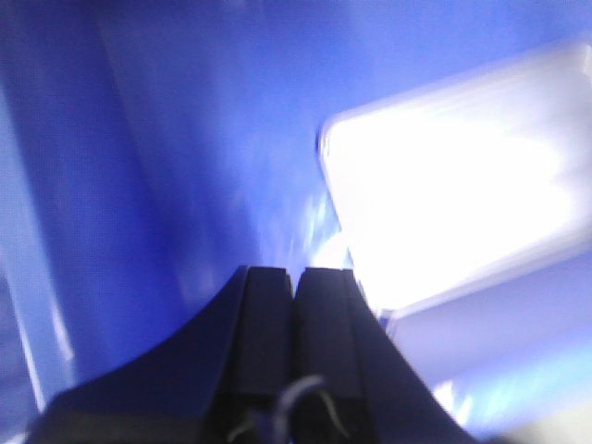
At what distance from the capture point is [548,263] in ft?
1.04

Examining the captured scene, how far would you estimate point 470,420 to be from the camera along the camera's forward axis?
0.544 feet

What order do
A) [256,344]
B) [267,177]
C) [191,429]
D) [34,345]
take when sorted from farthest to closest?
1. [267,177]
2. [34,345]
3. [256,344]
4. [191,429]

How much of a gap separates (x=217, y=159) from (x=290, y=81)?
0.285ft

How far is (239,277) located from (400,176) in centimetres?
27.3

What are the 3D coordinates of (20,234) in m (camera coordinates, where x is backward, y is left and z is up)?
(-0.165, 0.095, -0.012)

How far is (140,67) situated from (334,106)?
15.6 cm

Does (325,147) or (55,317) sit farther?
(325,147)

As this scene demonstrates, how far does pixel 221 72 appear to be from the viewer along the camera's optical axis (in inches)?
14.42

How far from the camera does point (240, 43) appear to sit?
0.37 m

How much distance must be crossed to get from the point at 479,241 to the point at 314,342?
0.30 m

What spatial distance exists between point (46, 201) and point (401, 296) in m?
0.25

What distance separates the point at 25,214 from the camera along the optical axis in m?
0.17

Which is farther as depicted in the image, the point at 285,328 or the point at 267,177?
the point at 267,177

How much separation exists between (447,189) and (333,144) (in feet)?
0.31

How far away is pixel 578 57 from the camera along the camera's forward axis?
0.36m

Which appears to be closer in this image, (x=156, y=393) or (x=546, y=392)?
(x=156, y=393)

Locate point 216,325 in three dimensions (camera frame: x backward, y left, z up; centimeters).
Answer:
(-8.4, 1.3, -2.3)

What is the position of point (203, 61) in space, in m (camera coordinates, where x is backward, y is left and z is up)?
(-0.366, 0.066, 0.112)

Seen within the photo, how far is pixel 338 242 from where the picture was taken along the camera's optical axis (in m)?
0.35

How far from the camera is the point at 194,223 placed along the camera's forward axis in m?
0.34

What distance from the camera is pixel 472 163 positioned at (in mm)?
358

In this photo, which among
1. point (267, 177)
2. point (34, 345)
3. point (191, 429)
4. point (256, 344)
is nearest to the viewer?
point (191, 429)
